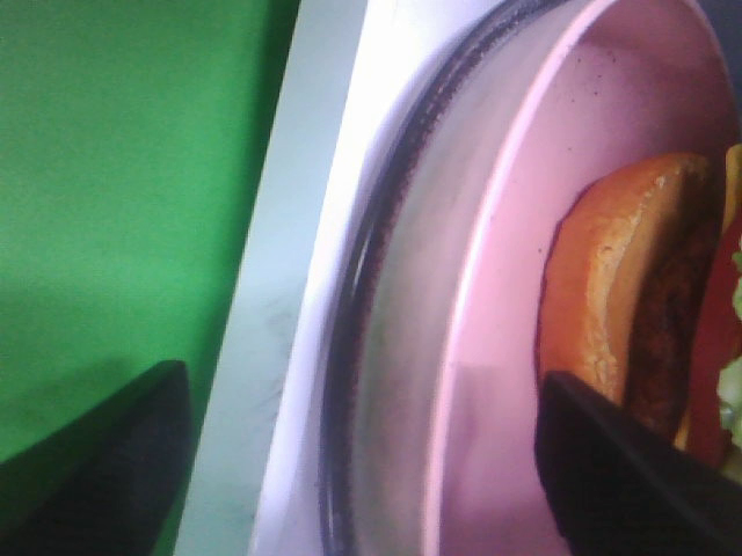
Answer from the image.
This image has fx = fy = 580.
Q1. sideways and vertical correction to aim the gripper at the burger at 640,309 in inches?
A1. Right: 2.8 inches and up: 0.2 inches.

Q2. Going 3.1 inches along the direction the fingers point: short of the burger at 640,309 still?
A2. Nope.

